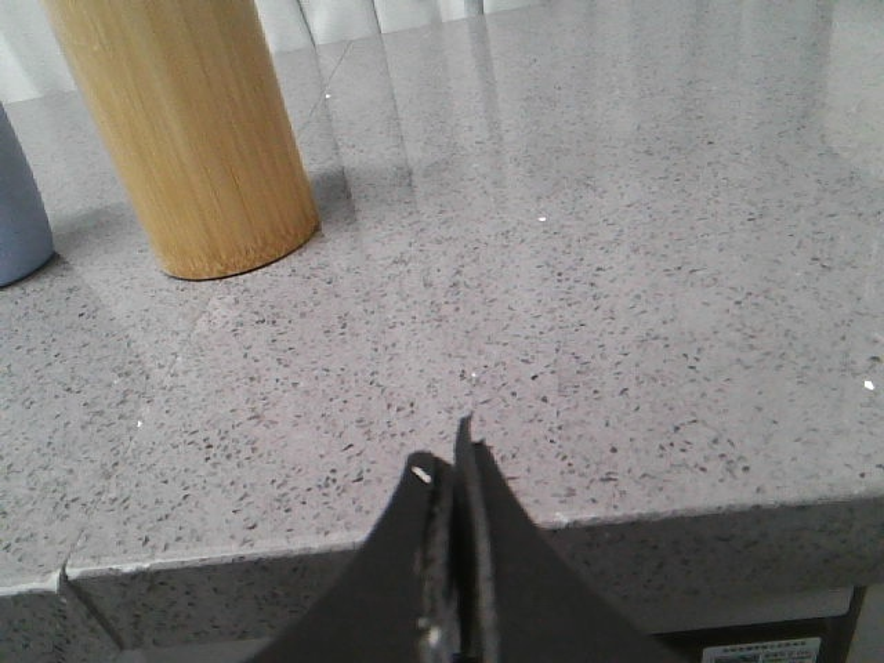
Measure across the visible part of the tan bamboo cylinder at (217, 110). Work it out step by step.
Actual span ~ 7.5 cm
Opposite edges: (108, 147), (278, 91)
Span in pixels = sqrt((278 - 108)**2 + (147 - 91)**2) = 179 px
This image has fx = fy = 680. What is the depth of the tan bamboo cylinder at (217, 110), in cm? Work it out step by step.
Depth = focal length * actual span / span in pixels = 680 * 7.5 / 179 = 28.5 cm
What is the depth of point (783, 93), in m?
0.38
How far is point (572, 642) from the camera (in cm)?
6.3
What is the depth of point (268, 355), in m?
0.25
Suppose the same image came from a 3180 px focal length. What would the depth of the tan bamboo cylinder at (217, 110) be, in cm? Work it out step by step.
Depth = focal length * actual span / span in pixels = 3180 * 7.5 / 179 = 133.2 cm
